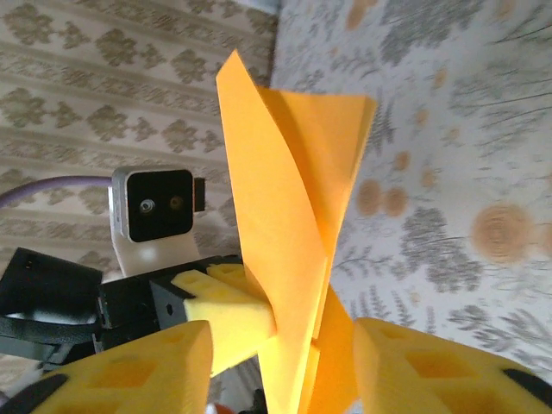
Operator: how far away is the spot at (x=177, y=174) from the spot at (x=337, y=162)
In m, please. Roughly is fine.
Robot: 0.11 meters or so.
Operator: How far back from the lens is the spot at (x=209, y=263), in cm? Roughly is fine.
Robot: Around 20 centimeters.
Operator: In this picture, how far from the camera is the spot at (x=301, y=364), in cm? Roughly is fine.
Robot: Close to 14 centimeters.
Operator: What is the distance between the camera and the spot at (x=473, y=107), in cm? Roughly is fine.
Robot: Depth: 26 centimeters.
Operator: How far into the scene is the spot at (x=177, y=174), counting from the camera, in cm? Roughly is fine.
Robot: 20 centimeters from the camera.
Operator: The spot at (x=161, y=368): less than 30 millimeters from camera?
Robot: No.
